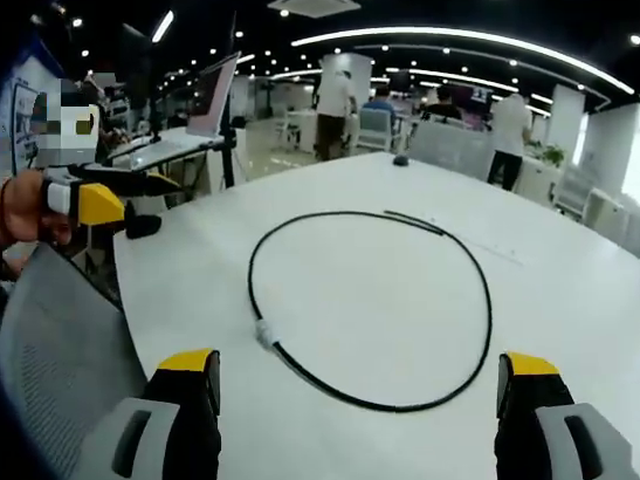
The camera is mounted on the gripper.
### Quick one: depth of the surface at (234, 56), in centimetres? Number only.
50.0

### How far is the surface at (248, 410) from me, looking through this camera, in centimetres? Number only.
19.0

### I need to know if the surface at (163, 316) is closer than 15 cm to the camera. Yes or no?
No

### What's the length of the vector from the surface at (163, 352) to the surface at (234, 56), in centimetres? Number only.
67.0

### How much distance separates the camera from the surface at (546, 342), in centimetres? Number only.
22.0

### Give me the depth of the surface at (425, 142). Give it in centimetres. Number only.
116.1

